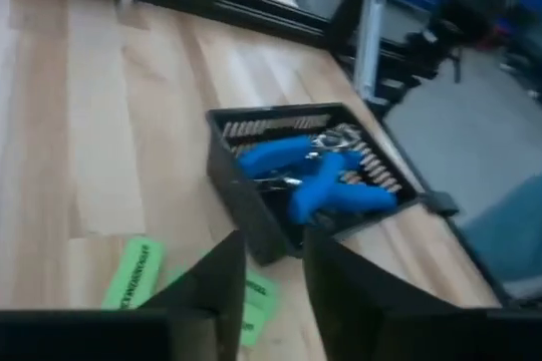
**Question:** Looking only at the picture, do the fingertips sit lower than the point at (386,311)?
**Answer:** no

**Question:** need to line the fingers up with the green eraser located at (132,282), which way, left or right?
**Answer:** left

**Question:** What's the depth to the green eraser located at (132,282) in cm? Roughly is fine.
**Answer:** 18 cm

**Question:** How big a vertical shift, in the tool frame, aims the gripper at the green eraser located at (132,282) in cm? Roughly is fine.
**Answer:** 6 cm down

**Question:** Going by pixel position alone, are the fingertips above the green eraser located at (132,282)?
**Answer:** yes

